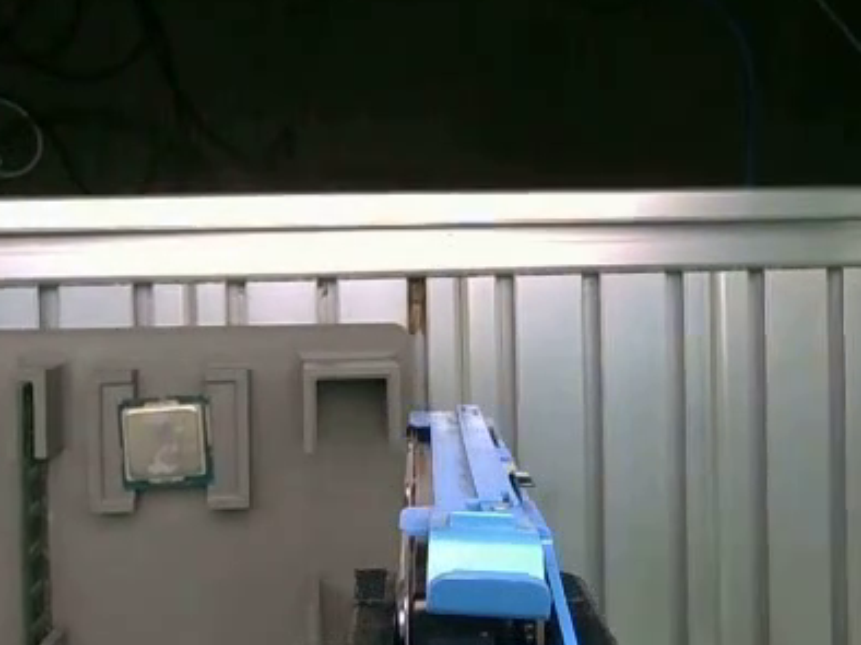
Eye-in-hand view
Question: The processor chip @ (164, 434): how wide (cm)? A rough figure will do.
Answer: 3 cm

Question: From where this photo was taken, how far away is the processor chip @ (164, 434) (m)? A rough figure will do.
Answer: 0.36 m

